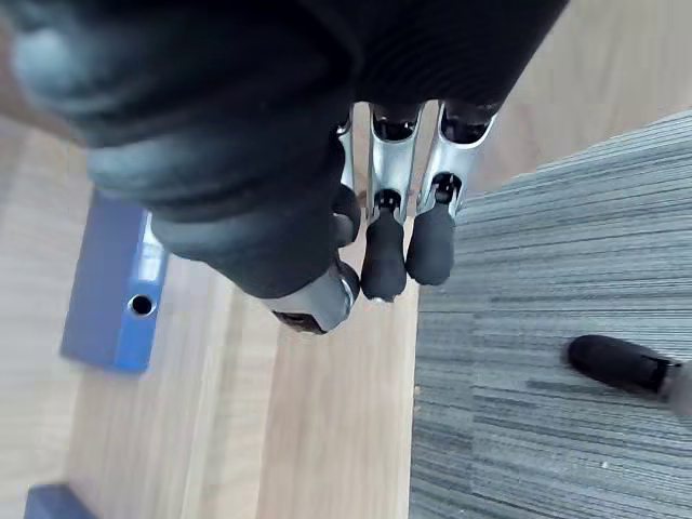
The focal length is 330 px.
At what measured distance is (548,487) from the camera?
0.508 meters

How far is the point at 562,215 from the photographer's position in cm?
58.9

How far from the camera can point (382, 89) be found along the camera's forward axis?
0.074 metres

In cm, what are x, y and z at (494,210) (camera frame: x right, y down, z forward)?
(32.3, -12.8, 66.6)

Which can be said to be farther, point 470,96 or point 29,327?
point 29,327

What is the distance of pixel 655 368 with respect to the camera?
449 mm

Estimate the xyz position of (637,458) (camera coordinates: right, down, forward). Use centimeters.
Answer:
(42.8, 26.4, 45.2)

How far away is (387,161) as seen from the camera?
121 millimetres

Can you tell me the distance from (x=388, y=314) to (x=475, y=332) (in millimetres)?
171

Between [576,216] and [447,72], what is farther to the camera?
[576,216]

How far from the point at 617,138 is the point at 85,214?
0.916 m

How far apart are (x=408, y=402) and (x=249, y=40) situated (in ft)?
2.289

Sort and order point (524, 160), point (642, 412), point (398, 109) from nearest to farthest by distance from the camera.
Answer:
point (398, 109) < point (642, 412) < point (524, 160)

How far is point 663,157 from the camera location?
517mm

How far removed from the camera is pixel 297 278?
7.7 cm

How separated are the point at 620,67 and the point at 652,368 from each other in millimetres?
402

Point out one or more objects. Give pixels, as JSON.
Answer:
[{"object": "folder", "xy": [114, 297]}]

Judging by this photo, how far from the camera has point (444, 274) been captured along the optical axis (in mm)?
121
